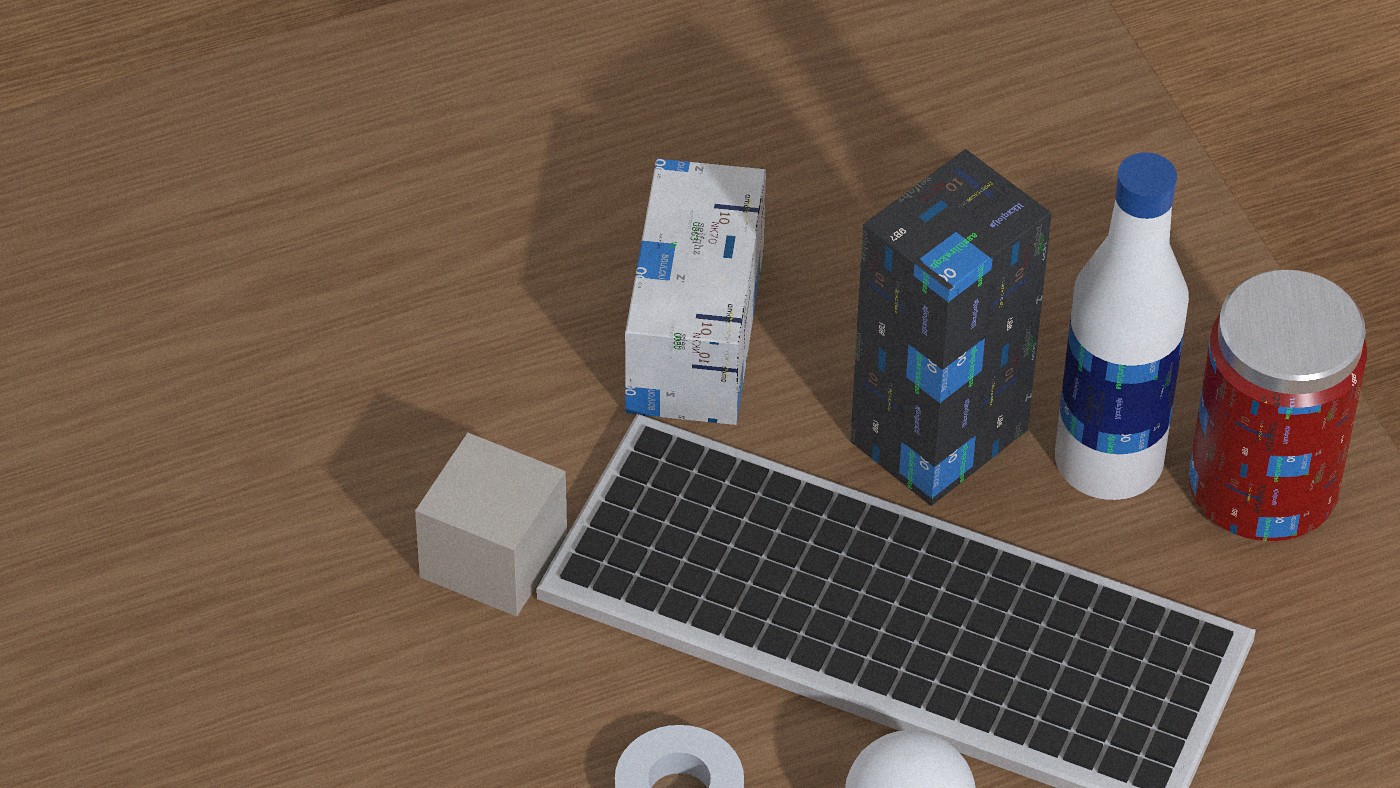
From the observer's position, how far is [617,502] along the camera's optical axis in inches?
90.85

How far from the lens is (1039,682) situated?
2235 millimetres

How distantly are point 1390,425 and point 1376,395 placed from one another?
0.032 metres

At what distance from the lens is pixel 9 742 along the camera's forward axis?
2226 millimetres

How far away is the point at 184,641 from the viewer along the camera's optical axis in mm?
2268

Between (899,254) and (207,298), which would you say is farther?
(207,298)

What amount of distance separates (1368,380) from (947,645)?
1.324 meters

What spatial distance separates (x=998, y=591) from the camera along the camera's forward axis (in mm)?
2272

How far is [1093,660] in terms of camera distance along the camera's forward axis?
2244mm

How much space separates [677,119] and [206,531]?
15.57 inches

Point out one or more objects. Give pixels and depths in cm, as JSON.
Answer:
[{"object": "jar", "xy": [1278, 405], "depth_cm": 222.0}, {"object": "block", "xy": [491, 524], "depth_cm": 224.5}]

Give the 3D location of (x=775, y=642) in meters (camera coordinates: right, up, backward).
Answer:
(0.040, -0.130, -2.250)

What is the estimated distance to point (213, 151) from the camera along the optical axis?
97.93 inches

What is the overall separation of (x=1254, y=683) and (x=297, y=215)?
2.016 ft

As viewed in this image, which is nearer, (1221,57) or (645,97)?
(645,97)

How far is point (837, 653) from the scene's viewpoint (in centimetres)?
224.6

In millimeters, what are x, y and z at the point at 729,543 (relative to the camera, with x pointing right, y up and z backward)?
(16, -80, -2293)

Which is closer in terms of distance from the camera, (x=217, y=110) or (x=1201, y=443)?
(x=1201, y=443)
